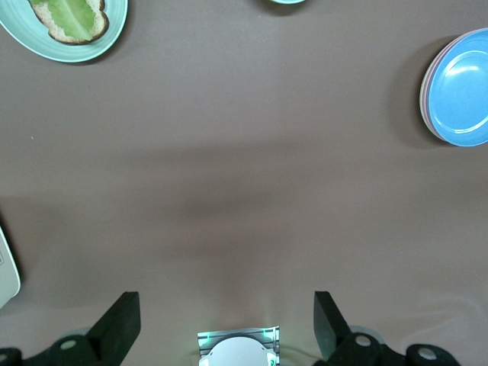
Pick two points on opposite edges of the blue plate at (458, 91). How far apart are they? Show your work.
Physical span ≈ 18.4 cm
Edge pixels: (457, 43), (457, 145)
Span in the image = 145 - 43 = 102 px
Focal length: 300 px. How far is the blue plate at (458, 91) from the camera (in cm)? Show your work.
Distance = focal length * physical span / span in the image = 300 * 18.4 / 102 = 54.1 cm
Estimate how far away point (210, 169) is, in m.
0.563
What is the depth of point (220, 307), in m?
0.672
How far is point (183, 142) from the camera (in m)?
0.542
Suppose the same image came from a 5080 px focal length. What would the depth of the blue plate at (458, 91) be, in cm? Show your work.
Distance = focal length * physical span / span in the image = 5080 * 18.4 / 102 = 916.4 cm
